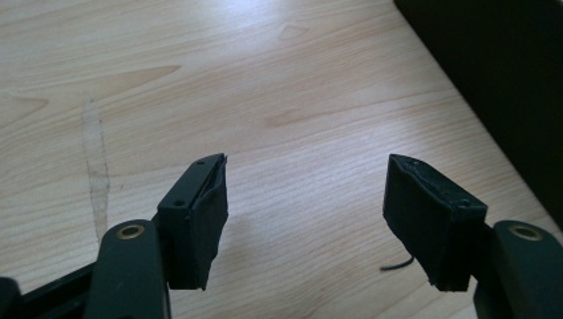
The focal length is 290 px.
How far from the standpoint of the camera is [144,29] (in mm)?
182

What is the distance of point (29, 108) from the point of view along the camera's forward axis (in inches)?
6.18

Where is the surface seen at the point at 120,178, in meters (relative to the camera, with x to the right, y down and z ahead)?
(-0.081, 0.010, 0.144)

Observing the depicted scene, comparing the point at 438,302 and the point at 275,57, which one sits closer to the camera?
the point at 438,302

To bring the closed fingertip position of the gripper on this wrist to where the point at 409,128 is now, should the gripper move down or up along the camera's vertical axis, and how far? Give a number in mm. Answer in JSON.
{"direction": "up", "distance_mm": 25}

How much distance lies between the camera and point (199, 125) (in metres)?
0.157

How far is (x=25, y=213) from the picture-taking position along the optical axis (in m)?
0.136

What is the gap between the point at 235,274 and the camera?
0.427 ft

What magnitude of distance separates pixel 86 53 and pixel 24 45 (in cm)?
3.8

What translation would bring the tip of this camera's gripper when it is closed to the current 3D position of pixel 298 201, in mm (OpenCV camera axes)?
(-1, 13, 30)

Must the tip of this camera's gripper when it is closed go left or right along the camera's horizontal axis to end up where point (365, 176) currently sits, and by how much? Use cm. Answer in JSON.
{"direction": "right", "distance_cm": 3.4}

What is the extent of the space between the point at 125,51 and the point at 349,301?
0.186 m

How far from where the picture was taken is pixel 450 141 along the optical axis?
0.529 ft

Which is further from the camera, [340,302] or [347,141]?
[347,141]

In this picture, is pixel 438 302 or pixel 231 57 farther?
pixel 231 57

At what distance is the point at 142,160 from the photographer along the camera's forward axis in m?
0.149

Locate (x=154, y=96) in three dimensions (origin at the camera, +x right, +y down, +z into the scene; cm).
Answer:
(-7.2, -3.6, 16.3)

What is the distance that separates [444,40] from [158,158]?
17.9 cm

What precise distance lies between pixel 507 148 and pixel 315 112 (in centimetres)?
10.7

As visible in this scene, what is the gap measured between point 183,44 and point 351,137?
0.117m

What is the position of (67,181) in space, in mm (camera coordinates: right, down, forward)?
(-107, 11, 143)

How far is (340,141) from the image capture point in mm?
158

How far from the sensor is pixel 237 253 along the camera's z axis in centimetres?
13.4

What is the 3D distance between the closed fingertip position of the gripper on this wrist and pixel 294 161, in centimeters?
3.9

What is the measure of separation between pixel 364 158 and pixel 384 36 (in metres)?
0.091
